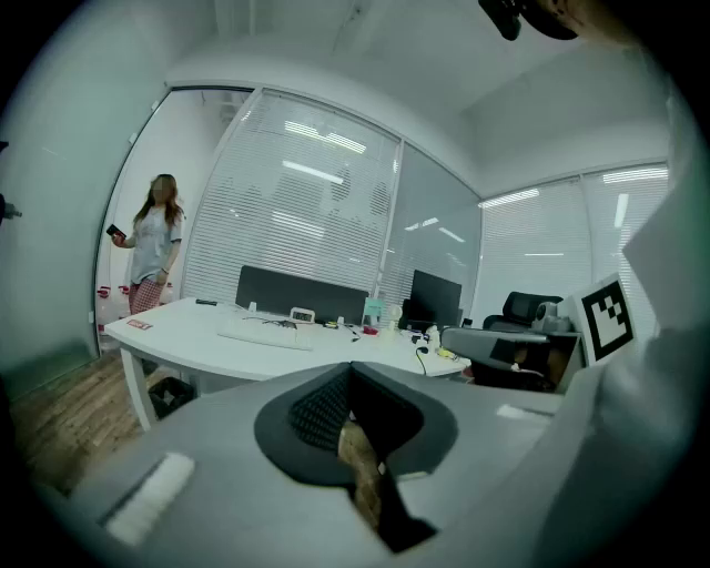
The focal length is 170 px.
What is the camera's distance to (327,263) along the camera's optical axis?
107.7 centimetres

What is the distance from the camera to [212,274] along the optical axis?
802 mm

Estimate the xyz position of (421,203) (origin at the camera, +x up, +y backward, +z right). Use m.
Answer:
(0.705, -1.352, 0.593)

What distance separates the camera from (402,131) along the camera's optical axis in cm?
125.4

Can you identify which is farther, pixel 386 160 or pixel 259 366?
pixel 386 160

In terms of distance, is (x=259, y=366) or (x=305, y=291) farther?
(x=305, y=291)

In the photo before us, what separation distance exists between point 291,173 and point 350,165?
1.450 ft

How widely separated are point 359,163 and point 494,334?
4.649 feet

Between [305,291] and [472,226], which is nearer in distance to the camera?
[305,291]

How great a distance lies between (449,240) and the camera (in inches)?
59.26

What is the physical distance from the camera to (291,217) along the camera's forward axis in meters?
0.972

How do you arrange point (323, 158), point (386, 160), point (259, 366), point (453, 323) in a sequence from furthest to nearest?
point (453, 323) → point (386, 160) → point (323, 158) → point (259, 366)

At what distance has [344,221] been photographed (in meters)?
1.109

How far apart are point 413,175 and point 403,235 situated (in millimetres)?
609

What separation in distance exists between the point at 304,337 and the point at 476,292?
194.6 centimetres

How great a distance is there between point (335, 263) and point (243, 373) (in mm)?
839

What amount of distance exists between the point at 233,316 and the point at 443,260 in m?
1.664

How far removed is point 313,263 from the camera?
1040mm

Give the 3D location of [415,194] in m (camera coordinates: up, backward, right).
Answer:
(0.777, -1.330, 0.538)

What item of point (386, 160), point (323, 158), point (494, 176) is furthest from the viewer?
point (494, 176)

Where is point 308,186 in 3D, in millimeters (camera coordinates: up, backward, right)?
(636, -1002, -300)

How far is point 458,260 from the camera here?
1.568 metres

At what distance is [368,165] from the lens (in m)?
1.165
